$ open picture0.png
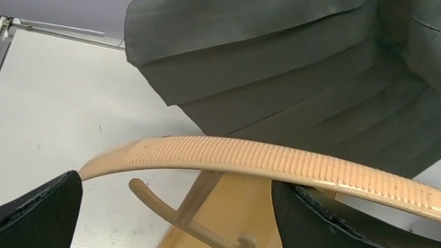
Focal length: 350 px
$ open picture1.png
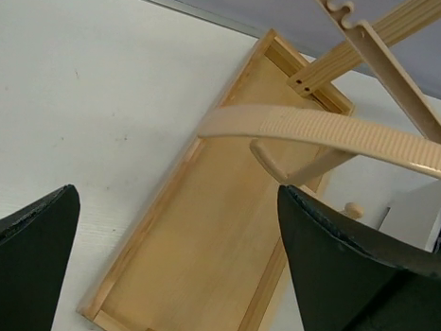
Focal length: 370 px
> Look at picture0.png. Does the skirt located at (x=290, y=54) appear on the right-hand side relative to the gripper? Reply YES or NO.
YES
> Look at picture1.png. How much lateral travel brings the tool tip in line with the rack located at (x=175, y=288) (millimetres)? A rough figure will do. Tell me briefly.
20 millimetres left, more or less.
